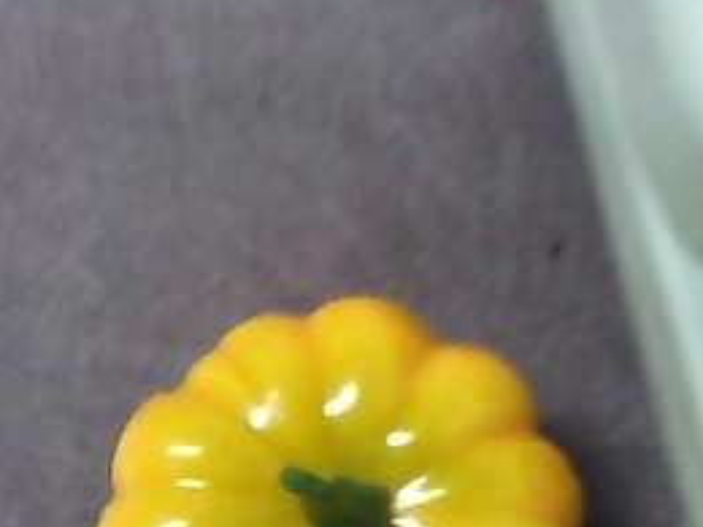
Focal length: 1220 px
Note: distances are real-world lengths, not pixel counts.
the spot at pixel (x=382, y=6) distance from the spot at pixel (x=190, y=168) ... 0.061 metres.
the spot at pixel (x=539, y=14) z-depth ... 0.291 metres.
the spot at pixel (x=190, y=168) depth (from camera) ... 0.274 metres.
the spot at pixel (x=623, y=374)/the spot at pixel (x=382, y=6) farther from lens ... The spot at pixel (x=382, y=6).
the spot at pixel (x=320, y=185) z distance from camera ... 0.272 metres.
sensor-to-spot at pixel (x=428, y=95) distance ... 0.282 metres.
the spot at pixel (x=187, y=160) distance to camera ... 0.275 metres.
